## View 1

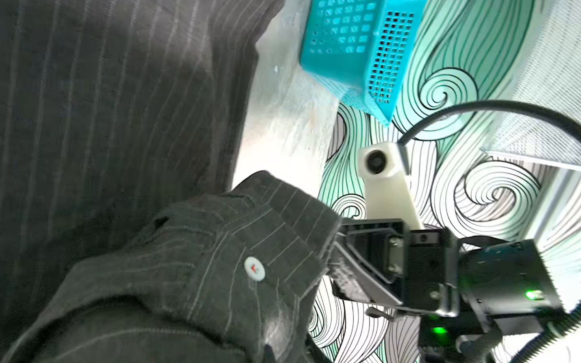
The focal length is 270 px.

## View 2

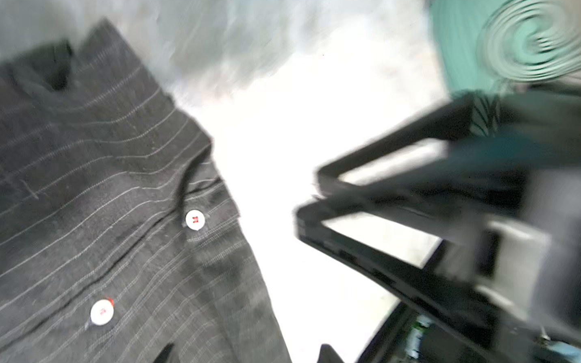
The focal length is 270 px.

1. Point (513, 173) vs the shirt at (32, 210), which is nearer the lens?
Point (513, 173)
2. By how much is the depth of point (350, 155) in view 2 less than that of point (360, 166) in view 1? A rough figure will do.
15 cm
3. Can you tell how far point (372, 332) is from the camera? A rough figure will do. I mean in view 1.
Approximately 75 cm
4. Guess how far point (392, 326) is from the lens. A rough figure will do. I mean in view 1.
Approximately 73 cm
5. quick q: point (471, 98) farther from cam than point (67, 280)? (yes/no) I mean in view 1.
Yes
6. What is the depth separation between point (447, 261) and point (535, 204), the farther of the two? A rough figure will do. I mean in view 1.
Approximately 37 cm
